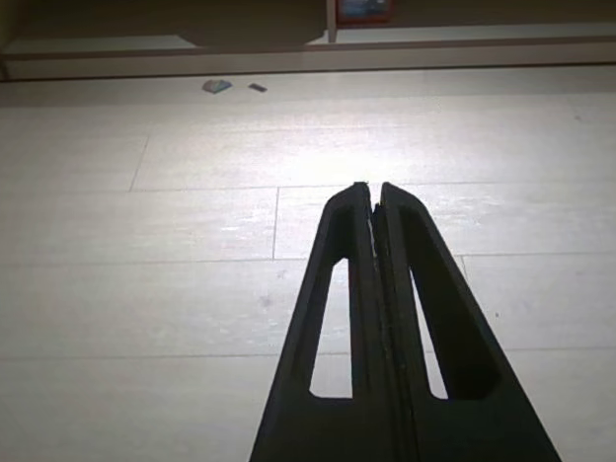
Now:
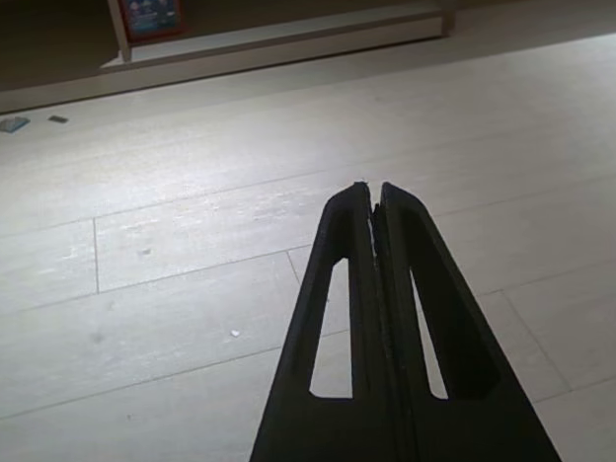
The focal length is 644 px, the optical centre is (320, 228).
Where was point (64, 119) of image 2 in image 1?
[263, 89]
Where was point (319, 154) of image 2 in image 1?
[506, 165]
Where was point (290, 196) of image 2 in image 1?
[473, 202]
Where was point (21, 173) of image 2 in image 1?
[218, 133]
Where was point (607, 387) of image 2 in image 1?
out of view
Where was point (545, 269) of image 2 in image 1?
out of view
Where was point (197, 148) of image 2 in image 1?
[386, 138]
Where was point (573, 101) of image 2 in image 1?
out of view
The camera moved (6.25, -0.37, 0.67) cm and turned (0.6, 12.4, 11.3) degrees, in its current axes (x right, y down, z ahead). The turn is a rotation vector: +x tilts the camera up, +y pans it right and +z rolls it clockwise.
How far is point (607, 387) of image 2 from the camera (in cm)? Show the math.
In image 1: out of view, so can't triangulate
Depth by eye ≈ 86.5 cm
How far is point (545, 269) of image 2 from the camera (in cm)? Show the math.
In image 1: out of view, so can't triangulate
Depth by eye ≈ 103.7 cm
